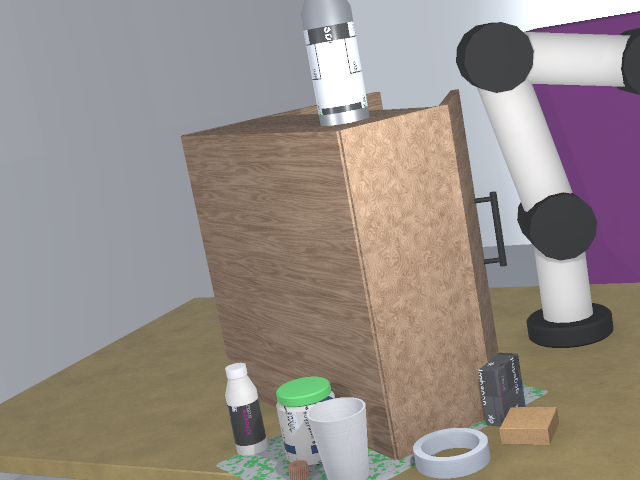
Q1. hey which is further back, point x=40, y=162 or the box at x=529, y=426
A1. Point x=40, y=162

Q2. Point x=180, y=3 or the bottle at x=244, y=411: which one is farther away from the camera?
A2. Point x=180, y=3

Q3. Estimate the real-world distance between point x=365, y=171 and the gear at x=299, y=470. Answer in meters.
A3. About 0.40m

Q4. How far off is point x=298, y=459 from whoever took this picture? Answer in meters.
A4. About 1.32m

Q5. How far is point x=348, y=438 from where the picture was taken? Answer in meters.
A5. About 1.23m

